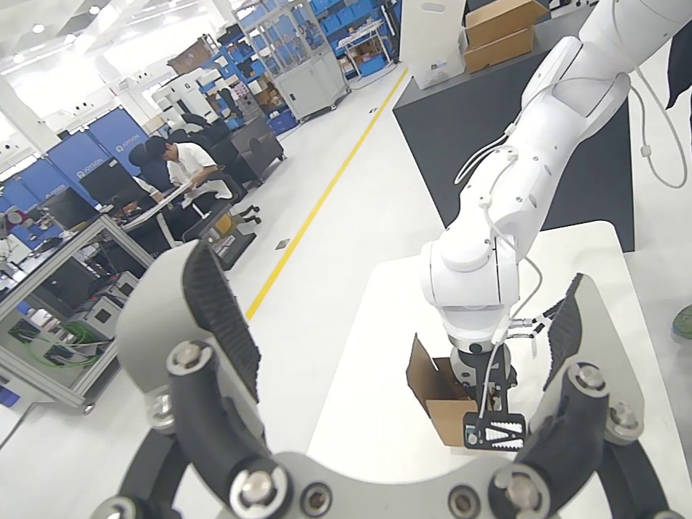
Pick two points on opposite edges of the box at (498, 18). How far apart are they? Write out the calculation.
Physical size ~ 21.9 cm
Edge pixels: (467, 32), (537, 2)
Size in pixels = sqrt((537 - 467)**2 + (32 - 2)**2) = 76 px
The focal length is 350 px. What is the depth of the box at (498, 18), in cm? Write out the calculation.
Distance from the camera = focal length * physical size / size in pixels = 350 * 21.9 / 76 = 100.9 cm
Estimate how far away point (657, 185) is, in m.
1.662
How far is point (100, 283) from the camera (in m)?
2.958
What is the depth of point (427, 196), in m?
2.526
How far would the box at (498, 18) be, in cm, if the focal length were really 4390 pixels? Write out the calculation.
Distance from the camera = focal length * physical size / size in pixels = 4390 * 21.9 / 76 = 1265.0 cm
